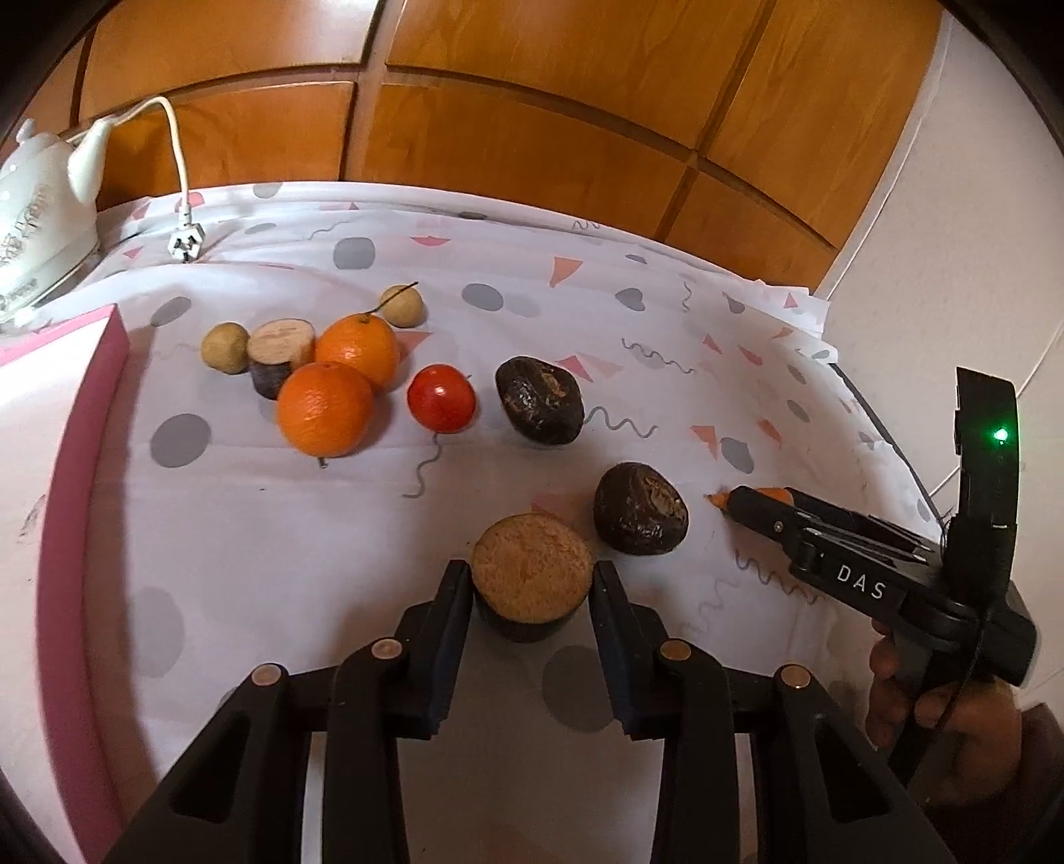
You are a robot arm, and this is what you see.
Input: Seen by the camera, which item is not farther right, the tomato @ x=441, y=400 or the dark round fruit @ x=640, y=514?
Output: the tomato
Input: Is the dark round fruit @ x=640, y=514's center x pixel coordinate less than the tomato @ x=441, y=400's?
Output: no
